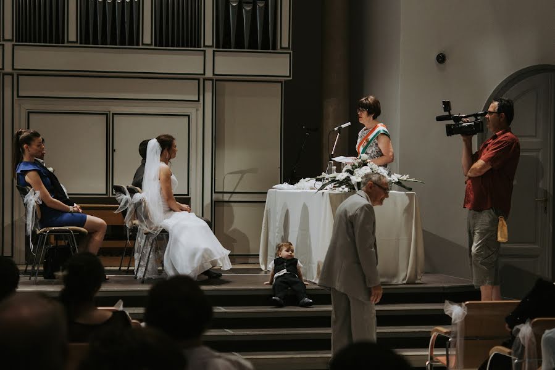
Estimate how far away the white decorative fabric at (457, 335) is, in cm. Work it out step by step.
Endpoints: (455, 303), (455, 369)
Physical span: about 38.1 cm
Span in the image = 369 - 303 = 66 px
Focal length: about 1410 px
Distance from the camera = focal length * physical span / span in the image = 1410 * 38.1 / 66 = 814.0 cm
